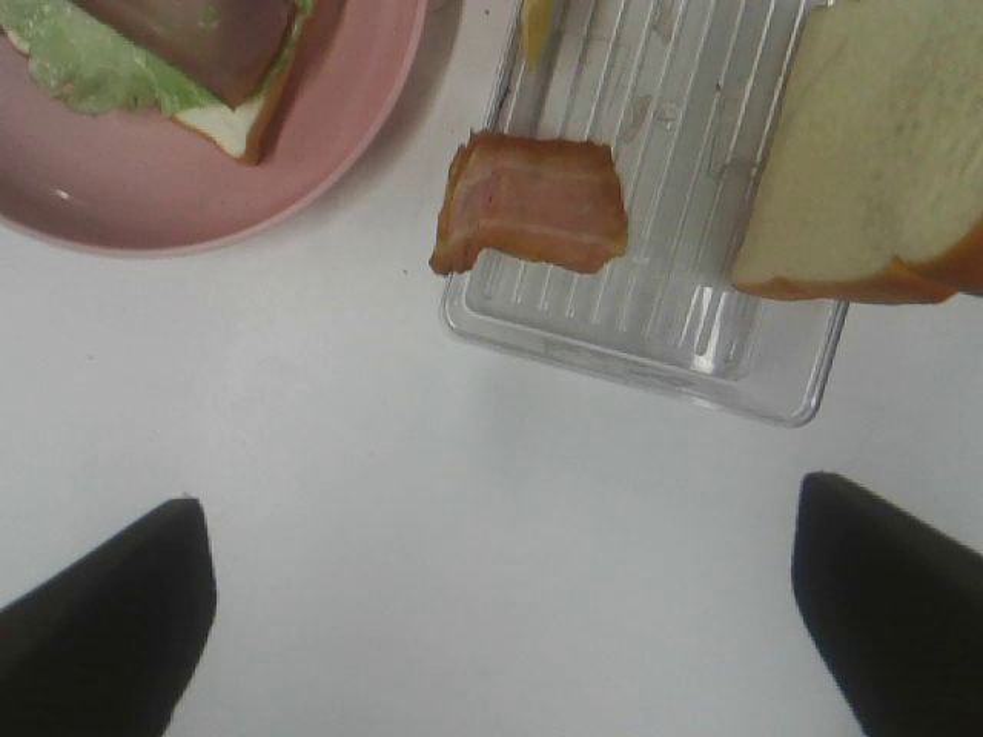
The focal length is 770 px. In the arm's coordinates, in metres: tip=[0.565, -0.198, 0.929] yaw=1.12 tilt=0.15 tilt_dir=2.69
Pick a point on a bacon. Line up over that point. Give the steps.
Bacon: pixel (533, 200)
Going straight down, the gripper lands at: (481, 318)
Gap right in the picture ≈ 0.019 m
Gap up in the picture ≈ 0.047 m
Picture right, in the arm's axes = (cos(yaw), sin(yaw)) = (cos(1.12), sin(1.12)) = (0.436, 0.900)
Picture up, in the arm's axes = (-sin(yaw), cos(yaw)) = (-0.900, 0.436)
Move = gap right × picture right + gap up × picture up = 0.019 × (0.436, 0.900) + 0.047 × (-0.900, 0.436) = (-0.034, 0.038) m
Goal = tip + move = (0.565, -0.198) + (-0.034, 0.038) = (0.531, -0.160) m
Distance to move = √((-0.034)² + 0.038²) = 0.051 m
Lined up before the move (within 0.02 m)? 0.051 ≥ 0.02, so no
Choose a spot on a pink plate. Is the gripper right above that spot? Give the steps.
Pink plate: pixel (120, 183)
Going straight down, the gripper lands at: (481, 318)
Gap right in the picture ≈ -0.136 m
Gap up in the picture ≈ 0.052 m
Picture right, in the arm's axes = (cos(yaw), sin(yaw)) = (cos(1.12), sin(1.12)) = (0.436, 0.900)
Picture up, in the arm's axes = (-sin(yaw), cos(yaw)) = (-0.900, 0.436)
Move = gap right × picture right + gap up × picture up = -0.136 × (0.436, 0.900) + 0.052 × (-0.900, 0.436) = (-0.106, -0.100) m
Goal = tip + move = (0.565, -0.198) + (-0.106, -0.100) = (0.459, -0.298) m
Distance to move = √((-0.106)² + (-0.100)²) = 0.146 m
Lined up (within 0.02 m)? 0.146 ≥ 0.02, so no
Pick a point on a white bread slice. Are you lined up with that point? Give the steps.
White bread slice: pixel (868, 206)
Going straight down, the gripper lands at: (481, 318)
Gap right in the picture ≈ 0.109 m
Gap up in the picture ≈ 0.048 m
Picture right, in the arm's axes = (cos(yaw), sin(yaw)) = (cos(1.12), sin(1.12)) = (0.436, 0.900)
Picture up, in the arm's axes = (-sin(yaw), cos(yaw)) = (-0.900, 0.436)
Move = gap right × picture right + gap up × picture up = 0.109 × (0.436, 0.900) + 0.048 × (-0.900, 0.436) = (0.004, 0.119) m
Goal = tip + move = (0.565, -0.198) + (0.004, 0.119) = (0.569, -0.079) m
Distance to move = √(0.004² + 0.119²) = 0.119 m
Lined up (within 0.02 m)? 0.119 ≥ 0.02, so no
